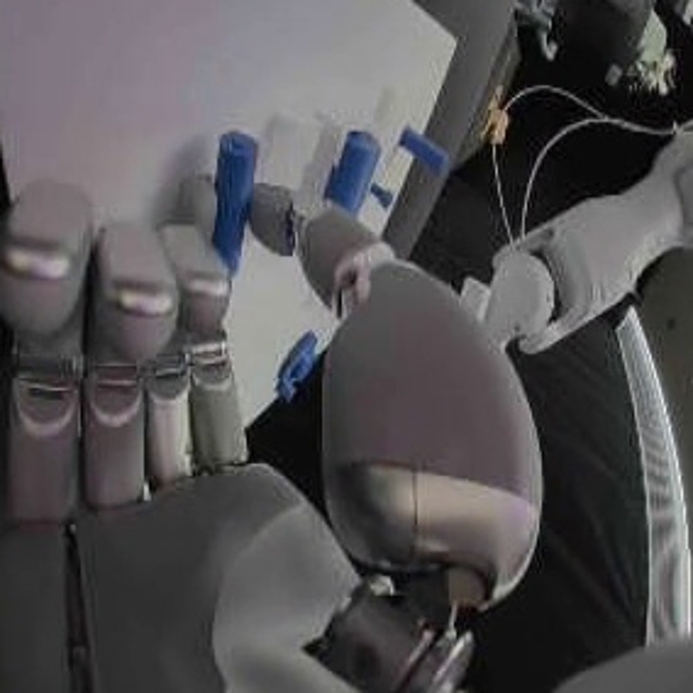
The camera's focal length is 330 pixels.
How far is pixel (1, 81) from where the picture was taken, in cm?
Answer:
Depth: 3.3 cm.
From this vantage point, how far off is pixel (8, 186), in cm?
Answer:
Looks like 4.8 cm.
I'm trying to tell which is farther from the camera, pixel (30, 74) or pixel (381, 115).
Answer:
Pixel (381, 115) is more distant.
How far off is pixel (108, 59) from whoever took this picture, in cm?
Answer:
Close to 5.5 cm.
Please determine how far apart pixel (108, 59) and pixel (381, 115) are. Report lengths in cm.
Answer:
I get 19.8 cm.
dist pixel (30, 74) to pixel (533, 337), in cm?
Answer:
Looks like 45.2 cm.
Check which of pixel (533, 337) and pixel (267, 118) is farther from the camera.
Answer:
Pixel (533, 337).
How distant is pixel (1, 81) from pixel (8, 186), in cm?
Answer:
My estimate is 2.4 cm.
